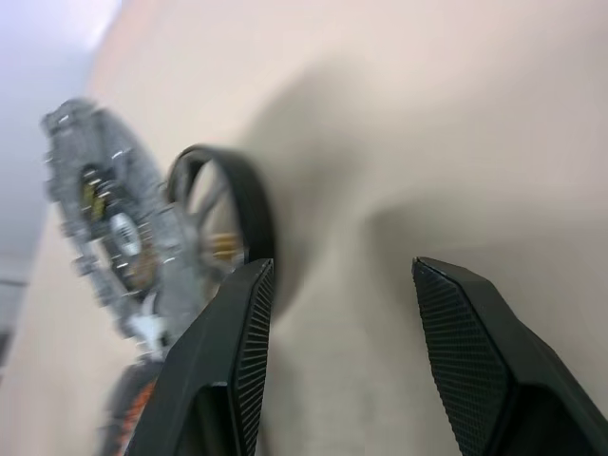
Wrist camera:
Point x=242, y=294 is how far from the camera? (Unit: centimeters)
Roughly 7.9 cm.
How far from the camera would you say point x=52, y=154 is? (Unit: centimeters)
Somewhere near 14.3 cm.
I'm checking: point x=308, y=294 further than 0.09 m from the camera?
yes
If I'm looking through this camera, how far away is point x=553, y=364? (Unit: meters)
Close to 0.061 m.
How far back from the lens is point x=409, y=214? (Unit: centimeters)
About 10.9 cm from the camera.
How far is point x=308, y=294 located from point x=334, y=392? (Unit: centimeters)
Straight line: 3.4 cm.
